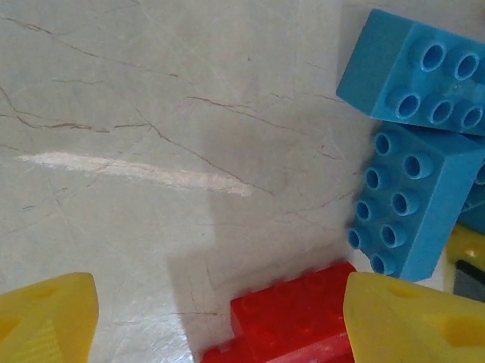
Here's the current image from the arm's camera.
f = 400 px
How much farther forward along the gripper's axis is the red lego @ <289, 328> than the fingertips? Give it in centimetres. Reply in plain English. For the fingertips to be even with the red lego @ <289, 328>, the arm must advance 4.5 cm.
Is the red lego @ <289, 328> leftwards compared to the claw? no
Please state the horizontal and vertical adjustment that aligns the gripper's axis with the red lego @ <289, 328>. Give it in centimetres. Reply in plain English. The alignment correction needed for the red lego @ <289, 328> in the gripper's frame is 2.9 cm to the right and 6.8 cm down.
